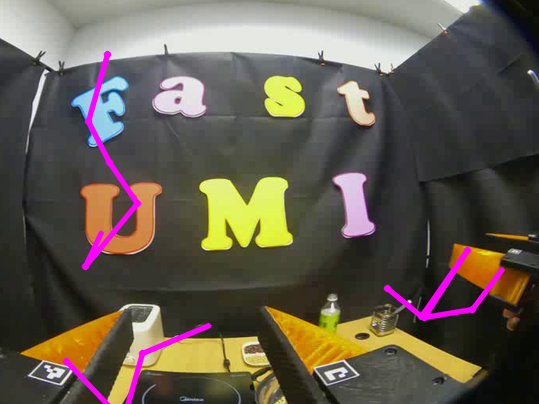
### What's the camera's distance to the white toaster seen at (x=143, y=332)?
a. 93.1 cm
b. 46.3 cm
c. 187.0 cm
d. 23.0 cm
b

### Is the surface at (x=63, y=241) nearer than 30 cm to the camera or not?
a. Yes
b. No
b

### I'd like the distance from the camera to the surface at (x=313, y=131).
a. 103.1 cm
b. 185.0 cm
a

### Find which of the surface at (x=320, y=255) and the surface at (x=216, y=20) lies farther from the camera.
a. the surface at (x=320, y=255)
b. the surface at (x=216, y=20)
b

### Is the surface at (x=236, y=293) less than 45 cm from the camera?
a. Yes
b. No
b

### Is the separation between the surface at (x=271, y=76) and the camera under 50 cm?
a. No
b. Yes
a

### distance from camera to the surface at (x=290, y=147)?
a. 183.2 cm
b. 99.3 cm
b

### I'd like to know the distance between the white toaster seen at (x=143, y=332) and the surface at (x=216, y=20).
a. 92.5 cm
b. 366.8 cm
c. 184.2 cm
c

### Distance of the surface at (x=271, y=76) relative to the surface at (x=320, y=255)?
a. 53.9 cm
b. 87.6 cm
b

